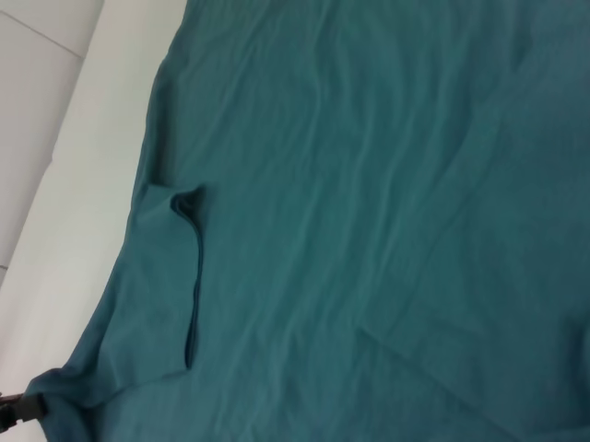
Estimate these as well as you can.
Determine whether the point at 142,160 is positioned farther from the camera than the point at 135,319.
yes
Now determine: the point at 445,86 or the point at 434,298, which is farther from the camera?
The point at 445,86 lies farther out.
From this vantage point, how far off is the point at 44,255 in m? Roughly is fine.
0.75 m or so.
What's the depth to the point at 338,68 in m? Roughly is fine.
Looks like 0.40 m.
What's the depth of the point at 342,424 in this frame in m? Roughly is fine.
The depth is 0.28 m.
